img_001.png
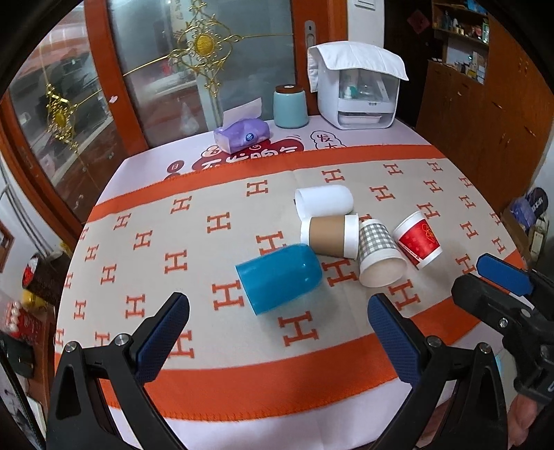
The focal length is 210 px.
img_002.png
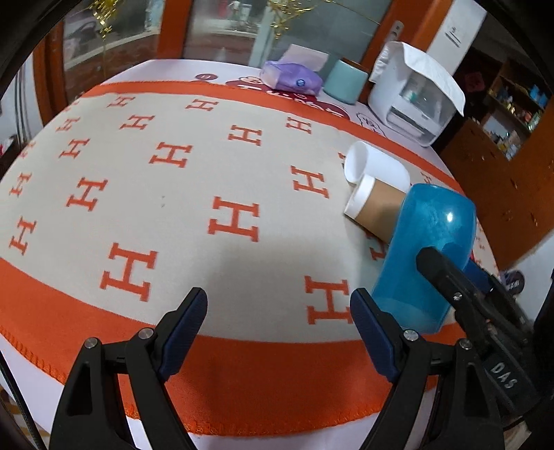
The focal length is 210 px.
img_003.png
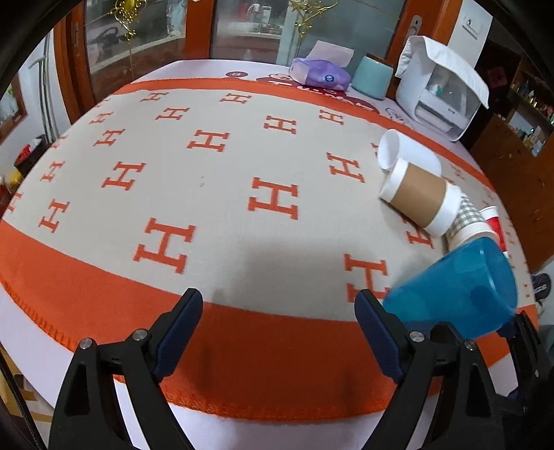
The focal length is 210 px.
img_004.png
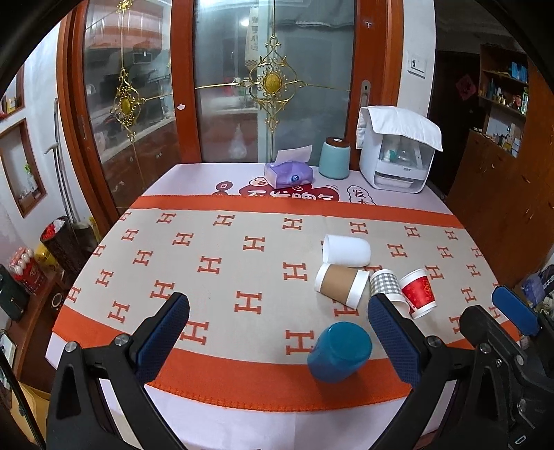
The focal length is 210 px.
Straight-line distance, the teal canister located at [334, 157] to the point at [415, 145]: 296 mm.
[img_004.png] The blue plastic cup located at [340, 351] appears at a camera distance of 199 mm.
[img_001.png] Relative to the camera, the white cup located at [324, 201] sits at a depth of 330 mm.
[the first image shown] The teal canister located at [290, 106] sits 556 mm from the camera.
